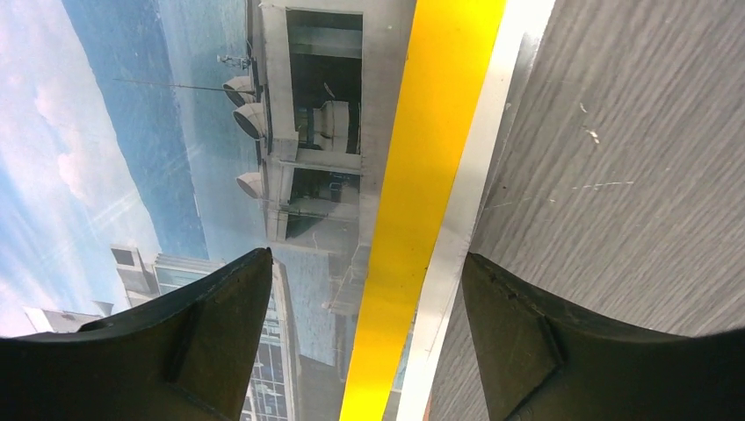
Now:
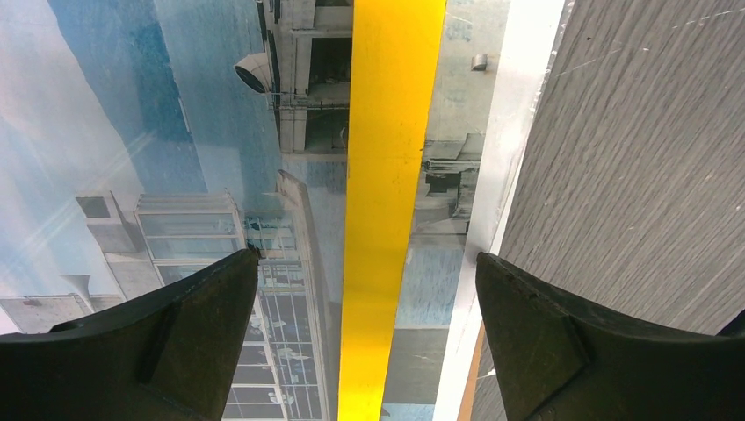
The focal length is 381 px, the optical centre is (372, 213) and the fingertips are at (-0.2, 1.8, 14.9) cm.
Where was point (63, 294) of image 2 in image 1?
[92, 314]
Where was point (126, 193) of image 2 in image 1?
[148, 251]
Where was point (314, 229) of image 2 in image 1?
[289, 298]
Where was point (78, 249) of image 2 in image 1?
[108, 284]
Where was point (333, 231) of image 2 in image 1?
[305, 302]
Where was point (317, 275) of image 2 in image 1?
[290, 332]
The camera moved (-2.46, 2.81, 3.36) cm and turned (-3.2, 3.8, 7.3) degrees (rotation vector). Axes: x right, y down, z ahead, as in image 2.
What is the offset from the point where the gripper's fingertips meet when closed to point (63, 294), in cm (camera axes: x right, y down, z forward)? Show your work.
Match in image 1: (92, 314)
Lens distortion: small
Without the rotation = (92, 314) rotated by (3.2, -3.8, -7.3) degrees = (71, 334)
Disparity in y = 334 - 294 = 40 px
Pixels from centre = 334 - 213 = 121 px
Depth = (focal length * move down - pixels from centre * move ahead) / disparity = (381 * 2.81 - 121 * 3.36) / 40 = (1070.61 - 406.56) / 40 = 664.05 / 40 = 16.6 cm
Right of the camera: about -13.6 cm
Down from the camera: about 3.6 cm
Offset = (right, down, depth) - fingertips = (-13.6, 3.6, 16.6) - (-0.2, 1.8, 14.9) = (-13.4, 1.8, 1.7) cm
Would the fingertips close on that exact spot? no
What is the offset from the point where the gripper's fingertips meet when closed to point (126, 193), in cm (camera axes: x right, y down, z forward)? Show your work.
Match in image 1: (148, 251)
Lens distortion: small
Without the rotation = (148, 251) rotated by (3.2, -3.8, -7.3) degrees = (120, 262)
Disparity in y = 262 - 193 = 69 px
Pixels from centre = 262 - 213 = 49 px
Depth = (focal length * move down - pixels from centre * move ahead) / disparity = (381 * 2.81 - 49 * 3.36) / 69 = (1070.61 - 164.64) / 69 = 905.97 / 69 = 13.1 cm
Right of the camera = (x - centre x) * depth / focal length = (126 - 372) * 13.1 / 381 = -8.5 cm
Down from the camera = (y - centre y) * depth / focal length = (193 - 213) * 13.1 / 381 = -0.7 cm
Offset = (right, down, depth) - fingertips = (-8.5, -0.7, 13.1) - (-0.2, 1.8, 14.9) = (-8.3, -2.5, -1.8) cm
Would the fingertips close on that exact spot? no
